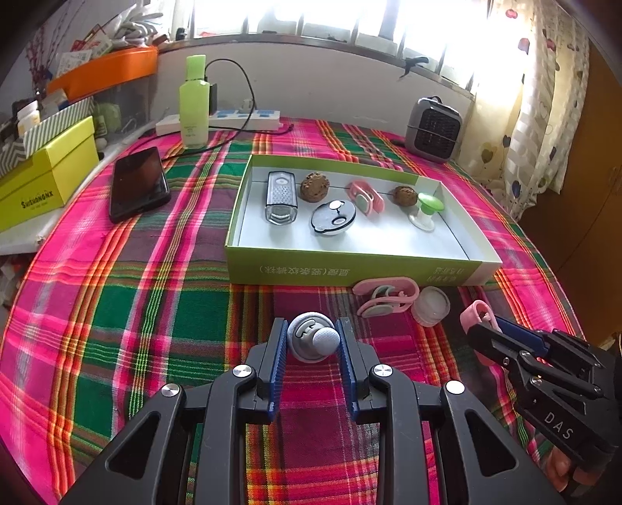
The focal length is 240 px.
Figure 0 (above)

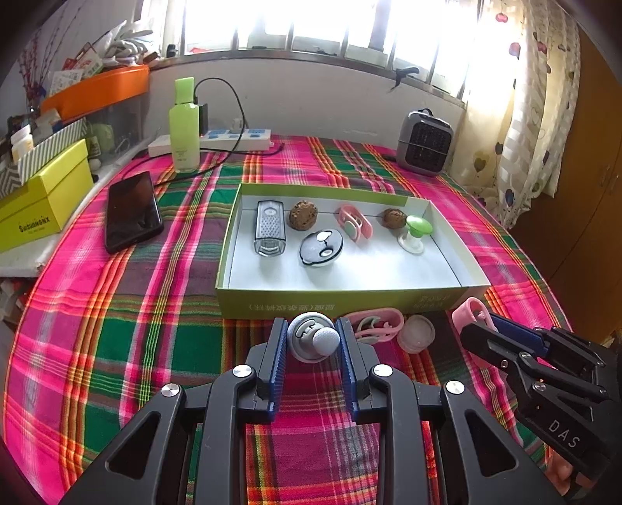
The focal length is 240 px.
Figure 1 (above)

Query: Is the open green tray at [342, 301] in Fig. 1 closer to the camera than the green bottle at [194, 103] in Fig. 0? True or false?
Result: true
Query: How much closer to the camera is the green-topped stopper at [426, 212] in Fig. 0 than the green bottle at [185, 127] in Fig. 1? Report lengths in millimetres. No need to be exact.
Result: 40
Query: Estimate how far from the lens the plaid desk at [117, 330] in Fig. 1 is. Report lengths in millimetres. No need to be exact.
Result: 140
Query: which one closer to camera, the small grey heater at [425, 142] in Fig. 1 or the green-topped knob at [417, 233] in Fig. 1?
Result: green-topped knob
